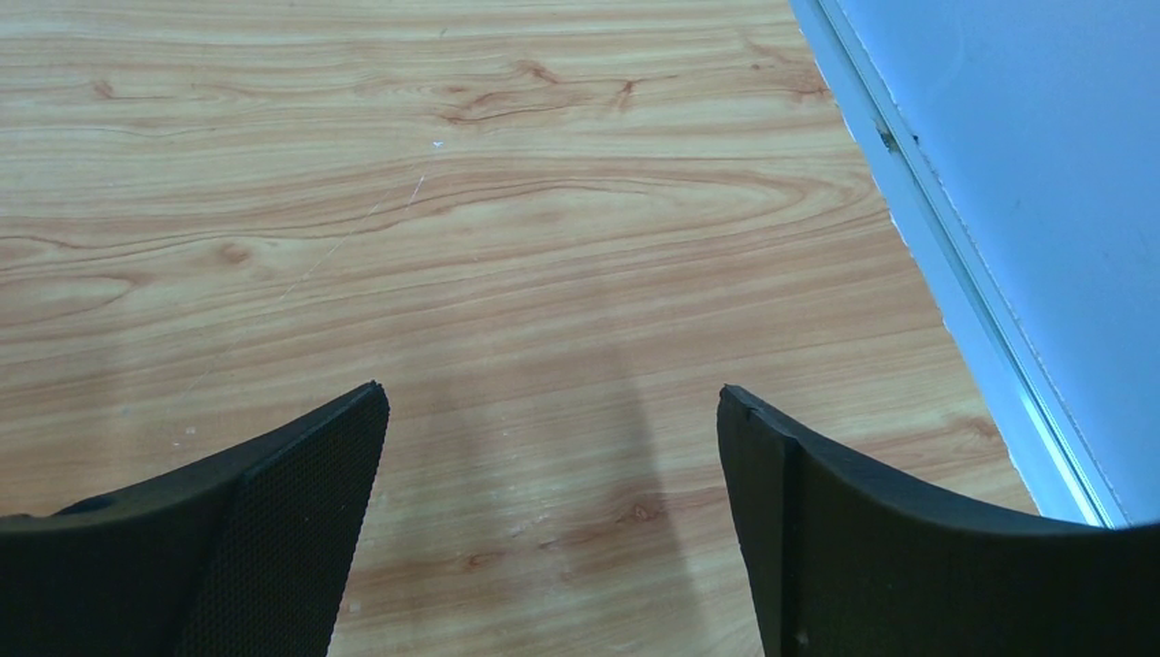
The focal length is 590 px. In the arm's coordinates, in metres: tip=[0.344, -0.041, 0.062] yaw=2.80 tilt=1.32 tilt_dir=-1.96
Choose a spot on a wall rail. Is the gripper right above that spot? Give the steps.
Wall rail: pixel (958, 262)
Going straight down, the gripper lands at: (532, 445)
Gap right in the image ≈ 0.206 m
Gap up in the image ≈ 0.105 m
Image right, in the arm's axes = (cos(yaw), sin(yaw)) = (cos(2.80), sin(2.80)) = (-0.942, 0.335)
Image up, in the arm's axes = (-sin(yaw), cos(yaw)) = (-0.335, -0.942)
Move = gap right * image right + gap up * image up = 0.206 * (-0.942, 0.335) + 0.105 * (-0.335, -0.942) = (-0.229, -0.030) m
Target = tip + move = (0.344, -0.041) + (-0.229, -0.030) = (0.115, -0.071) m
Distance to move = sqrt((-0.229)^2 + (-0.030)^2) = 0.231 m
Lined up (within 0.02 m)? 0.231 >= 0.02, so no
